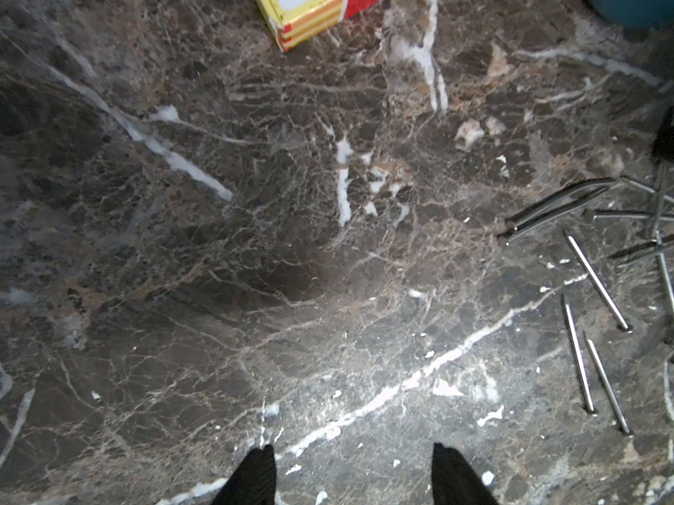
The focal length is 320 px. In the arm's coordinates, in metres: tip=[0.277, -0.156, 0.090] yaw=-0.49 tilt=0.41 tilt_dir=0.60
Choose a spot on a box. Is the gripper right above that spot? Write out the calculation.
Box: pixel (301, 22)
Spot straight below the gripper: (327, 366)
Gap right in the image ≈ -0.010 m
Gap up in the image ≈ 0.144 m
Image right, in the arm's axes = (cos(yaw), sin(yaw)) = (cos(-0.49), sin(-0.49)) = (0.882, -0.471)
Image up, in the arm's axes = (-sin(yaw), cos(yaw)) = (0.471, 0.882)
Move = gap right × image right + gap up × image up = -0.010 × (0.882, -0.471) + 0.144 × (0.471, 0.882) = (0.059, 0.132) m
Goal = tip + move = (0.277, -0.156) + (0.059, 0.132) = (0.336, -0.024) m
Distance to move = √(0.059² + 0.132²) = 0.145 m
Lined up (within 0.02 m)? 0.145 ≥ 0.02, so no
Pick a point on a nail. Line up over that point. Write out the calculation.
Nail: pixel (595, 278)
Spot straight below the gripper: (327, 366)
Gap right in the image ≈ 0.160 m
Gap up in the image ≈ 0.040 m
Image right, in the arm's axes = (cos(yaw), sin(yaw)) = (cos(-0.49), sin(-0.49)) = (0.882, -0.471)
Image up, in the arm's axes = (-sin(yaw), cos(yaw)) = (0.471, 0.882)
Move = gap right × image right + gap up × image up = 0.160 × (0.882, -0.471) + 0.040 × (0.471, 0.882) = (0.160, -0.040) m
Goal = tip + move = (0.277, -0.156) + (0.160, -0.040) = (0.437, -0.196) m
Distance to move = √(0.160² + (-0.040)²) = 0.165 m
Already lined up (within 0.02 m)? 0.165 ≥ 0.02, so no
